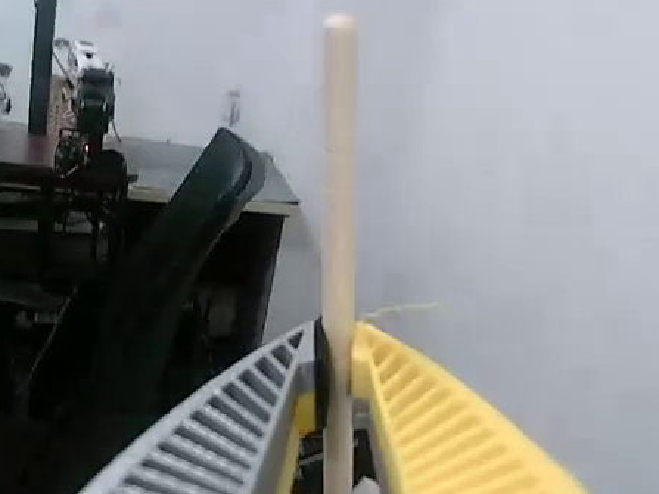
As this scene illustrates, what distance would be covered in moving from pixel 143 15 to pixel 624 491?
4.613ft

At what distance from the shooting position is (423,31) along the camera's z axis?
59.86 inches

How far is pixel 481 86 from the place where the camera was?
1.29 meters

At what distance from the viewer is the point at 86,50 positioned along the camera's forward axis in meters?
1.43

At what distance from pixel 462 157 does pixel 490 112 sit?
4.37 inches

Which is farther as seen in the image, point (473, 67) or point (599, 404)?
point (473, 67)

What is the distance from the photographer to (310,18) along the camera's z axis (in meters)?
1.68

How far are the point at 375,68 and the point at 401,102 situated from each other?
0.16 metres

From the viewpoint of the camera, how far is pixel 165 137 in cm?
171.6

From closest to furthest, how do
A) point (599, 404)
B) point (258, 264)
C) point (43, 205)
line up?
1. point (599, 404)
2. point (43, 205)
3. point (258, 264)

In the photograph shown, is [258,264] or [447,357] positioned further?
[258,264]

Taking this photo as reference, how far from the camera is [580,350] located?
3.183 ft

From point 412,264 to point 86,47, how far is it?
0.84m

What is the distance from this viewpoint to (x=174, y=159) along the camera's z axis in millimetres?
1585

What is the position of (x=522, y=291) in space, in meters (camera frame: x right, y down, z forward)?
(0.321, 0.074, 1.104)

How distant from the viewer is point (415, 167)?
149.1 centimetres

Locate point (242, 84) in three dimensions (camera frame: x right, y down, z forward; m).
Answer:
(-0.221, -0.413, 1.704)

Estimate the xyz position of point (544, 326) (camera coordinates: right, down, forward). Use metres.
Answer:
(0.338, 0.125, 1.044)

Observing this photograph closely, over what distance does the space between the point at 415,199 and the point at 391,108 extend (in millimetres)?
281

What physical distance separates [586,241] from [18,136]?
990mm

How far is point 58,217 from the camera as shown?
1.15 metres

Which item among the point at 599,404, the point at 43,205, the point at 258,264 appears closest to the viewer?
the point at 599,404

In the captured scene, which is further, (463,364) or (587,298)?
(463,364)
